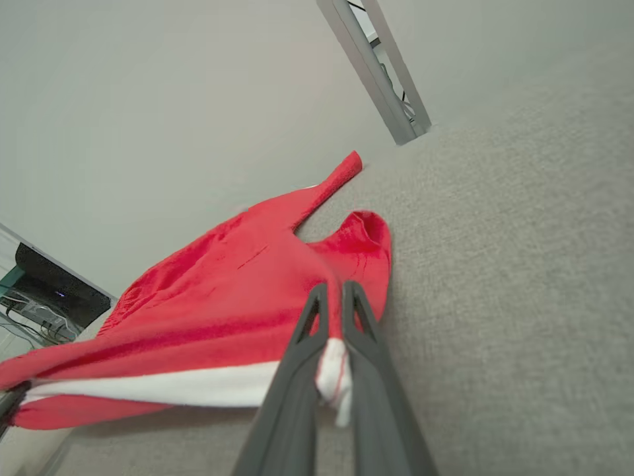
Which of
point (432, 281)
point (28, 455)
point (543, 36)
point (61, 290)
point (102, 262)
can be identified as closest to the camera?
point (432, 281)

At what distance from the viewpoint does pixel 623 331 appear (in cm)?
9.1

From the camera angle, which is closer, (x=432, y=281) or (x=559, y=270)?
(x=559, y=270)

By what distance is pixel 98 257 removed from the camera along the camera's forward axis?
86.9 cm

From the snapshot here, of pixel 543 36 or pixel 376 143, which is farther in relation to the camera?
pixel 376 143

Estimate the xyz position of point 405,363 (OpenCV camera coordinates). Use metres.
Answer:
(0.034, 0.049, 0.124)

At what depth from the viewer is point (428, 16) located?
16.85 inches

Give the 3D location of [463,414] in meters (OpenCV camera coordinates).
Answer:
(0.047, 0.057, 0.101)

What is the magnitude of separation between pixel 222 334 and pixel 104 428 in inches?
5.18

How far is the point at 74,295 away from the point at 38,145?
100.7 centimetres

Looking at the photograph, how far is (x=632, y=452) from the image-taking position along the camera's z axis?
2.86 inches

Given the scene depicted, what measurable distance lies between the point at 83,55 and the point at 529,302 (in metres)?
0.69

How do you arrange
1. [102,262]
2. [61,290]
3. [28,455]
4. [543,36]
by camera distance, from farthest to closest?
1. [61,290]
2. [102,262]
3. [543,36]
4. [28,455]

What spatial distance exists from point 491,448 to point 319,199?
210 millimetres

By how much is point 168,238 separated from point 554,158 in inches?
30.89

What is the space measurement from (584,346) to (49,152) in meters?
0.87

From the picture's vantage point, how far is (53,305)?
1.30 metres

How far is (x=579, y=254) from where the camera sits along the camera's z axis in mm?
115

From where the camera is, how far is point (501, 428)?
9.3 centimetres

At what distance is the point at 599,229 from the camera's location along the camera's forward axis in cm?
11.7

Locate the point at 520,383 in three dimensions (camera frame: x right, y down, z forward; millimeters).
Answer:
(64, 46, 98)

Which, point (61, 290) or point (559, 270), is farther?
point (61, 290)

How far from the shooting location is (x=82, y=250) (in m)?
0.86
